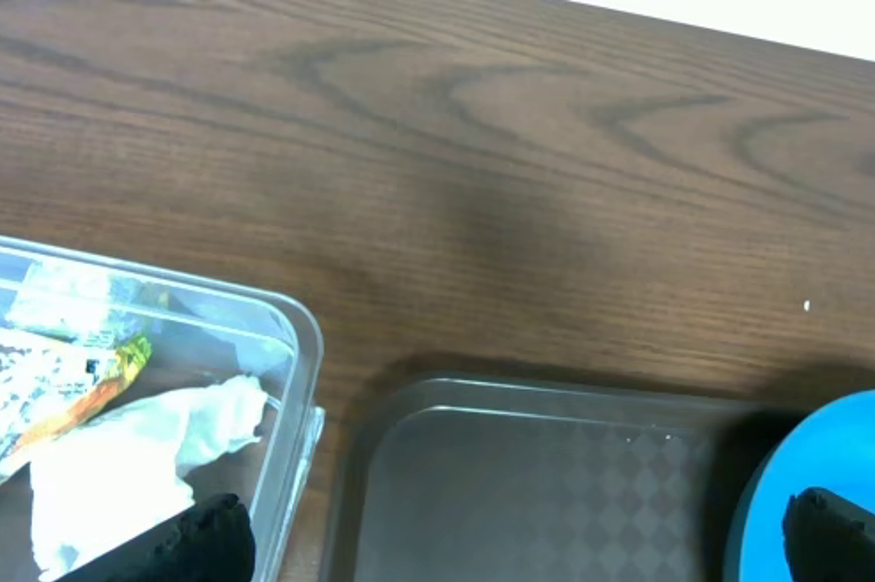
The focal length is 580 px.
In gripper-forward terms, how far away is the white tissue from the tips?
10.7 cm.
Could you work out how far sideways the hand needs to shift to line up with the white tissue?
16.2 cm to the left.
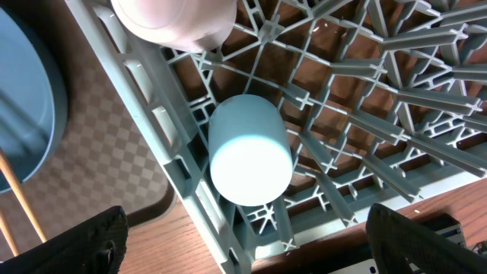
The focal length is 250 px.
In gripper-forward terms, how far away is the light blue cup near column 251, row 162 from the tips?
7.3 cm.
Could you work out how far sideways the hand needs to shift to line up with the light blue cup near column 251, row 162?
0.7 cm to the right.
